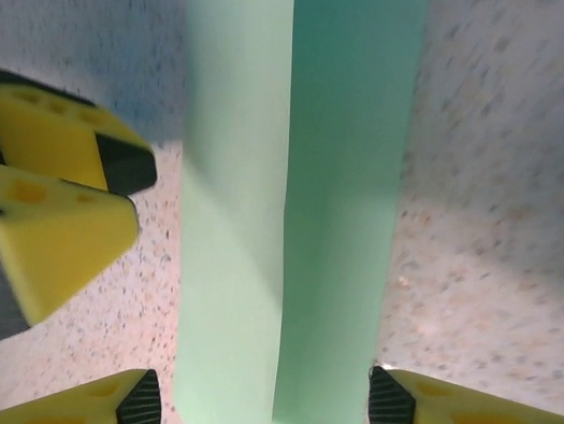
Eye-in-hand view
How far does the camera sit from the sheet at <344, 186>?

~15 centimeters

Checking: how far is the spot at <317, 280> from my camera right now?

~16 centimeters

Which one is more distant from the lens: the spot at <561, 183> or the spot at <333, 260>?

the spot at <333, 260>

